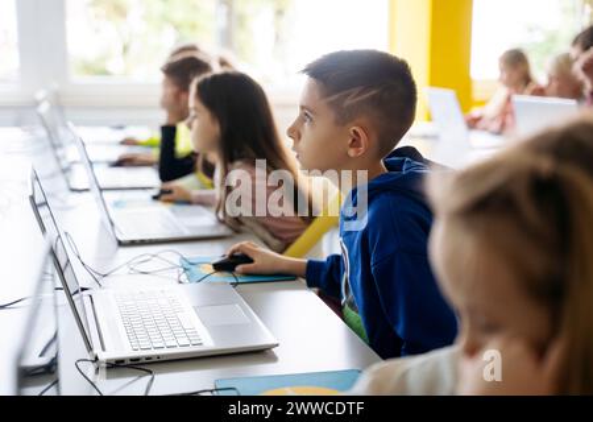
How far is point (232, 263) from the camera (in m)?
1.745
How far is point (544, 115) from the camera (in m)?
3.545
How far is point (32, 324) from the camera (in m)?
0.980
